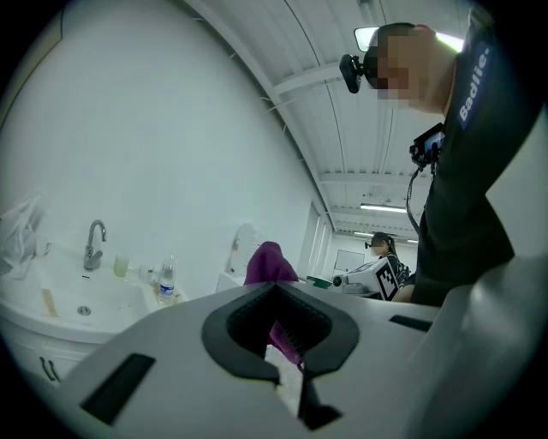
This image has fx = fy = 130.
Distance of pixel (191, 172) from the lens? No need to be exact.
about 0.8 m
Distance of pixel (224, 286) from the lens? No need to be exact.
about 1.0 m
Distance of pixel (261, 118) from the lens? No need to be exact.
about 1.3 m
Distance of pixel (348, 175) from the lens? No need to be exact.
about 2.4 m
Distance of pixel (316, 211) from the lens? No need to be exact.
about 4.1 m
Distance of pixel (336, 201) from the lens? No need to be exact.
about 3.8 m
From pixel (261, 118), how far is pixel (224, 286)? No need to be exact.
about 1.8 m
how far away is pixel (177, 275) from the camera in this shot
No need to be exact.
about 0.7 m
